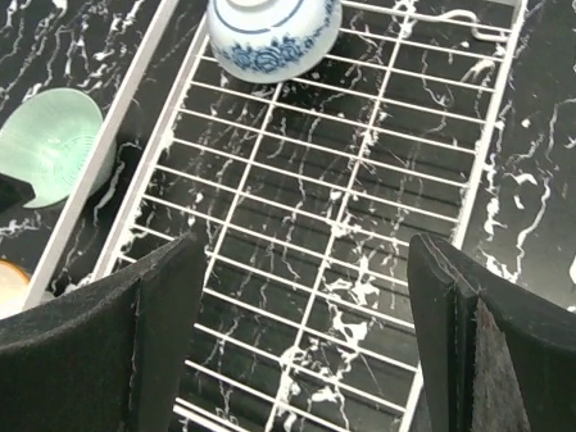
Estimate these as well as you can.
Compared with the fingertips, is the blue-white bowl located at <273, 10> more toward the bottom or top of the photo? Top
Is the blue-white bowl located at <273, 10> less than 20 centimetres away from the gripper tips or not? No
